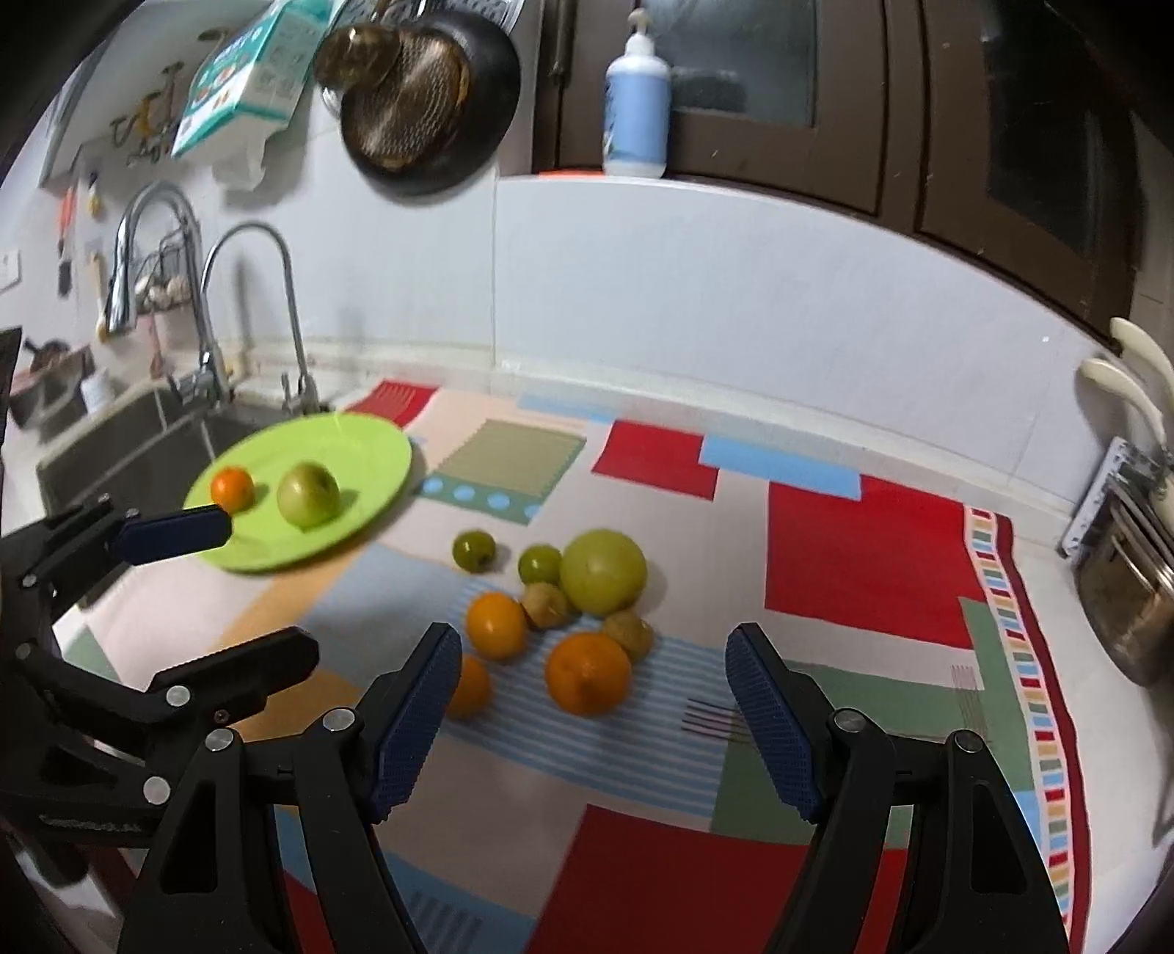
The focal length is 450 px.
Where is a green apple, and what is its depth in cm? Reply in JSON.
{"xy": [307, 492], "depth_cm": 27.0}
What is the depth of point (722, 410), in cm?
40.7
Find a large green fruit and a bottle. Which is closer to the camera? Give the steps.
Large green fruit: at (605, 568), depth ≈ 23.6 cm
Bottle: at (637, 127), depth ≈ 29.6 cm
Depths: 23.6 < 29.6
Closer to the camera: large green fruit
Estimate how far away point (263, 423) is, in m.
0.483
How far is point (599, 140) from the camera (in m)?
0.357
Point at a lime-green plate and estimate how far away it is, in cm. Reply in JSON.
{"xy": [365, 452], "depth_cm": 37.5}
